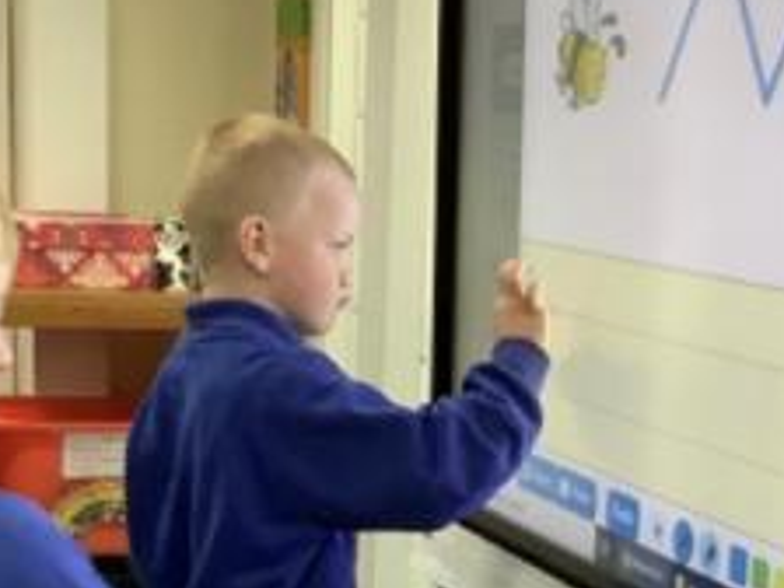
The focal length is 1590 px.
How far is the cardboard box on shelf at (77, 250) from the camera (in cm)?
221.7
